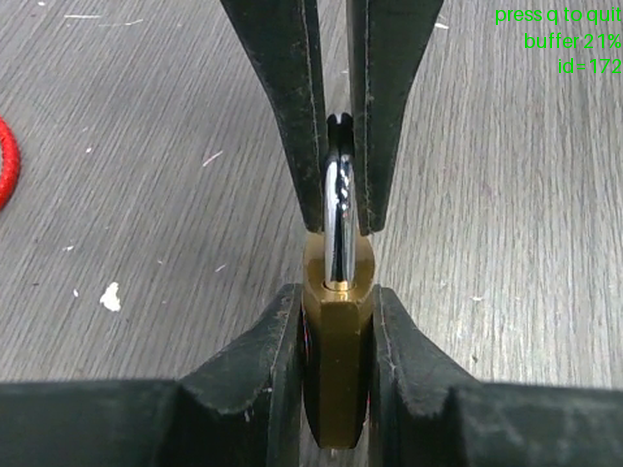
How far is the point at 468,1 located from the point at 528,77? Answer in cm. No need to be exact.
about 6cm
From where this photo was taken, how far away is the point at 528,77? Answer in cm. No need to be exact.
about 22cm
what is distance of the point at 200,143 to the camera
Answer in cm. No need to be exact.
about 21cm
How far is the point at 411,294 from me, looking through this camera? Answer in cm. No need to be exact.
about 17cm
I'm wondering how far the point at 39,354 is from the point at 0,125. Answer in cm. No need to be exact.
about 10cm
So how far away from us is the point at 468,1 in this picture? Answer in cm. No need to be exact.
about 24cm
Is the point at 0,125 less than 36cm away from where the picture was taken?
yep
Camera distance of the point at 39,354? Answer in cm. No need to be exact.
about 17cm
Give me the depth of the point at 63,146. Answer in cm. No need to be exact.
about 21cm
